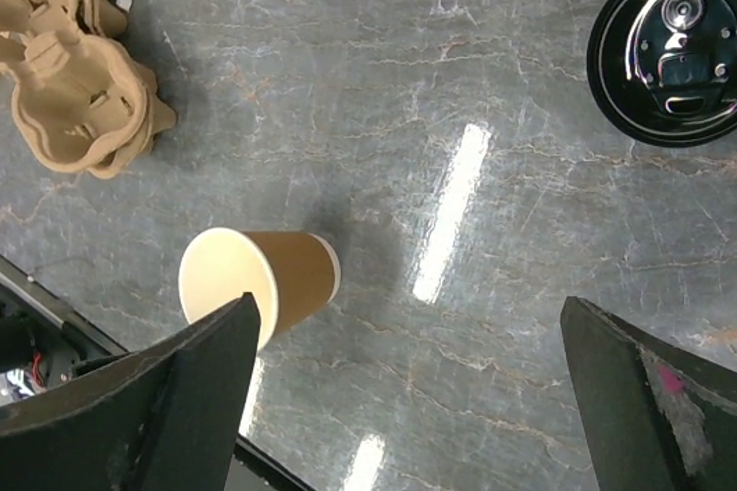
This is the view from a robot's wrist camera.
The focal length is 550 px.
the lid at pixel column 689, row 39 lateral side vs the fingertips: right
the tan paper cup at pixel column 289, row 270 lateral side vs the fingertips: left
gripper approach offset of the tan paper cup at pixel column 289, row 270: 0.136 metres
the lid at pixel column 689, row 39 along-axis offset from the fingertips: 0.169 metres
